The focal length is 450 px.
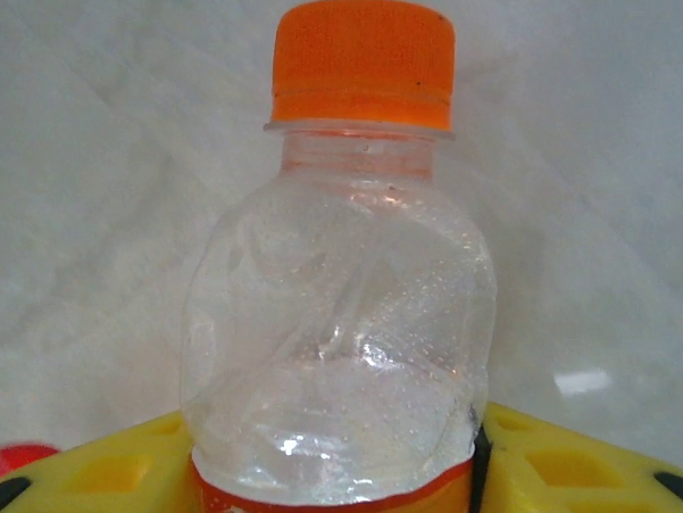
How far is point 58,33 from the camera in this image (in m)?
0.10

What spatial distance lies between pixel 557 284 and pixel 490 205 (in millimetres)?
24

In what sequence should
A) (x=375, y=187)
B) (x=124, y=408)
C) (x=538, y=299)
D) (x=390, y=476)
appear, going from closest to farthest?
1. (x=390, y=476)
2. (x=375, y=187)
3. (x=538, y=299)
4. (x=124, y=408)

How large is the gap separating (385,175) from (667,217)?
0.200 feet

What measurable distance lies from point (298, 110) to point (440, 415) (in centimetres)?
5.5

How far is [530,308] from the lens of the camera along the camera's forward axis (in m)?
0.10

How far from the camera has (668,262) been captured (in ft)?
0.31

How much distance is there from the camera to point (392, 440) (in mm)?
63

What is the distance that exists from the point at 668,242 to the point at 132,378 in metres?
0.14

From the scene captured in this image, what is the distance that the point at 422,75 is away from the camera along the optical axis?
0.08 m

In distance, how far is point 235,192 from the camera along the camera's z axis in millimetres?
109

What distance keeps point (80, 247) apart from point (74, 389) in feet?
0.16

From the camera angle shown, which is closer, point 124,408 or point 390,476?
point 390,476

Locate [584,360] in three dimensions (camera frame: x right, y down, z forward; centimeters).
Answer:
(5.7, 2.4, 10.5)

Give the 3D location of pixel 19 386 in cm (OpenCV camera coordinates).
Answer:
(-10.5, 4.2, 14.2)

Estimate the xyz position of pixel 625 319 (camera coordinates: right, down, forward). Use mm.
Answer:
(64, 14, 101)

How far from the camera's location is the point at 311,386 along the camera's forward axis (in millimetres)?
66

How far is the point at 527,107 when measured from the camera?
0.303ft

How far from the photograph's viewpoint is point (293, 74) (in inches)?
3.07

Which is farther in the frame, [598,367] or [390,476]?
[598,367]

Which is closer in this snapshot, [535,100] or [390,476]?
[390,476]

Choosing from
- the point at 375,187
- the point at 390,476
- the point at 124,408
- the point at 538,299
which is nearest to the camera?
the point at 390,476

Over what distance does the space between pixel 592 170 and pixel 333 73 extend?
0.06 metres
